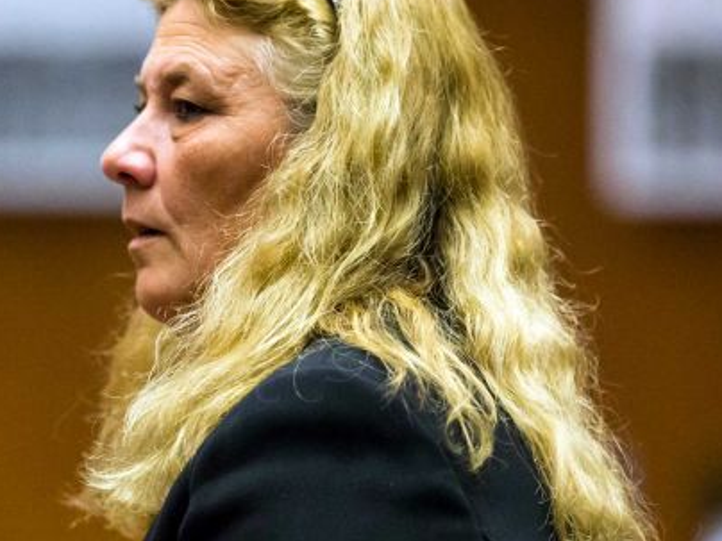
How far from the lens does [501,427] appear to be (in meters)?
2.98

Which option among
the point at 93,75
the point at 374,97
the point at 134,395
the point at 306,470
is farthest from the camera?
the point at 93,75

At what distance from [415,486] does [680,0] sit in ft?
24.7

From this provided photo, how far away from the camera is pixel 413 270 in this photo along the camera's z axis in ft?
10.6

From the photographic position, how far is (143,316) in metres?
4.20

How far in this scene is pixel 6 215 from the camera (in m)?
10.5

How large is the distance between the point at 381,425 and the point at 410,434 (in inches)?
1.0

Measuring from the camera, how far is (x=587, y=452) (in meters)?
3.12

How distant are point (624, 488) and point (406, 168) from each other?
36 cm

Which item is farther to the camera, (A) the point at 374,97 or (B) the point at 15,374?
(B) the point at 15,374

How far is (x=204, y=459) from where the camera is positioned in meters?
2.78

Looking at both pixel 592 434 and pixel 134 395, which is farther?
pixel 134 395

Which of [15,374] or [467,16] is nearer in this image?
[467,16]

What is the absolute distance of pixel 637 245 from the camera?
10.5m

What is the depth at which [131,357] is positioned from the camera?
420cm

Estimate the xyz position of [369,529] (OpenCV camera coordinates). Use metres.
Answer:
(0.01, 0.19, 2.64)

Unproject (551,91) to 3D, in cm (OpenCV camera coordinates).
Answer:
(56, -53, 1046)

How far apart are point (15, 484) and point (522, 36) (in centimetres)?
199

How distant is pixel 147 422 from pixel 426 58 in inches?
18.2

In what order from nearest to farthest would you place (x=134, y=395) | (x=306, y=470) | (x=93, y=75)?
(x=306, y=470) → (x=134, y=395) → (x=93, y=75)

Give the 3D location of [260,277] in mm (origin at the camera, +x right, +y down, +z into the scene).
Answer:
(-90, 6, 3163)

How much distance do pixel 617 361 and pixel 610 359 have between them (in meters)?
0.02

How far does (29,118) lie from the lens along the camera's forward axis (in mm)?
10207
